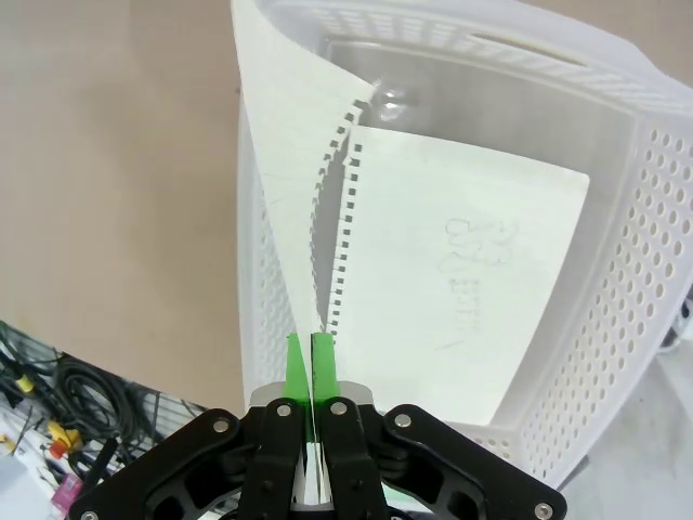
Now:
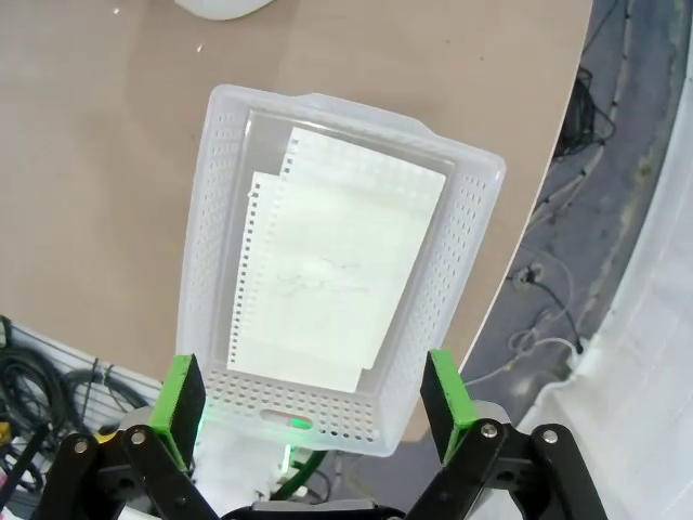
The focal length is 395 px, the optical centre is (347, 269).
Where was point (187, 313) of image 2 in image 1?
[257, 365]
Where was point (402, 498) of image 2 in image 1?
hidden
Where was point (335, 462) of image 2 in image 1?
hidden
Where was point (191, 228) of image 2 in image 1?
[245, 243]
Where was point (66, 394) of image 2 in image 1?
[134, 404]
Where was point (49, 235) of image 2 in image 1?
[70, 249]
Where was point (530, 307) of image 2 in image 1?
hidden
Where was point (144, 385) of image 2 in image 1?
hidden
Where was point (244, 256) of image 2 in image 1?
[335, 262]
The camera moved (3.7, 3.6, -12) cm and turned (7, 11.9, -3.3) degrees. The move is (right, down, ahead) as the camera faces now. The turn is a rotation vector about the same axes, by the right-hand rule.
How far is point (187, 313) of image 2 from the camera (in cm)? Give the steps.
Match in image 1: (257, 365)
Lens distortion: too large to triangulate
Depth by eye ~ 30.3 cm
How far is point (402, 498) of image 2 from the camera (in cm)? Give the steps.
Match in image 1: hidden, so can't triangulate
Depth by eye ~ 166.4 cm
